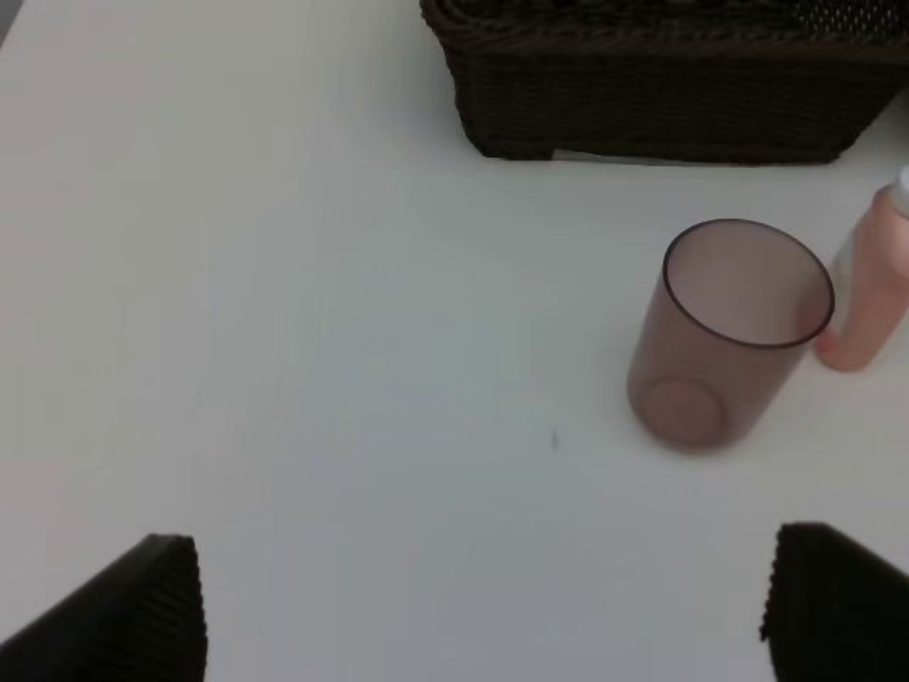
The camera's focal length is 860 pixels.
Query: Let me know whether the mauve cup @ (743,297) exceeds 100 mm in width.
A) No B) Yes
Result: A) No
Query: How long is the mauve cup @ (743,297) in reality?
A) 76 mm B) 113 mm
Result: B) 113 mm
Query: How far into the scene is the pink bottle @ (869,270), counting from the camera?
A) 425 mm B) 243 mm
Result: A) 425 mm
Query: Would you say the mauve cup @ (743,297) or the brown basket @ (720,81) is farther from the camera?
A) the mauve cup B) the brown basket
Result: B) the brown basket
